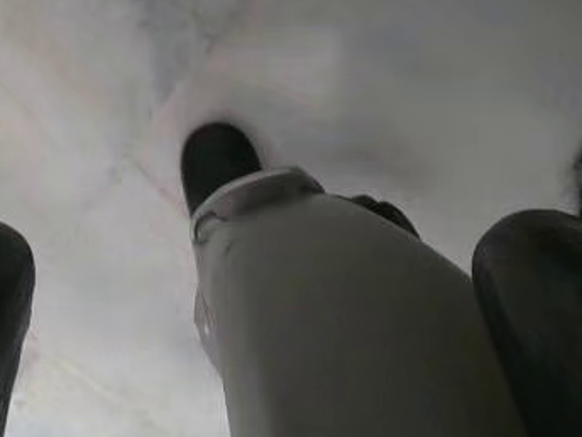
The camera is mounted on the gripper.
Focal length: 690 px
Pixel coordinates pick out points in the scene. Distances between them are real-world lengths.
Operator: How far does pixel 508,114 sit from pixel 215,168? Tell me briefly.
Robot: Looks like 0.244 m.
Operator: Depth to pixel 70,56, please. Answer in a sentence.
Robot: The depth is 0.545 m.
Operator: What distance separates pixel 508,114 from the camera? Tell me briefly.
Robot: 0.585 m or so.
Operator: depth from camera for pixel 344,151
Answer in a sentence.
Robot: It's 0.579 m away.
